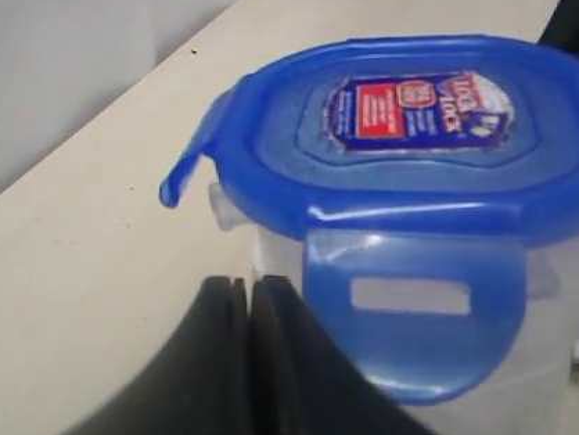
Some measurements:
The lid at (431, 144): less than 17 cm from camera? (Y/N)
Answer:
Y.
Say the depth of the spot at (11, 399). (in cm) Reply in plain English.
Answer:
It's 33 cm away.
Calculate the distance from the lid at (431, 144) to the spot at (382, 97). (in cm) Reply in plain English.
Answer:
I'd say 2 cm.
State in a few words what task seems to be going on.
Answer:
Handling a lidded plastic container
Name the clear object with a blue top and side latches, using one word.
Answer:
Container
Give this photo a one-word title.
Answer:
Tupperware
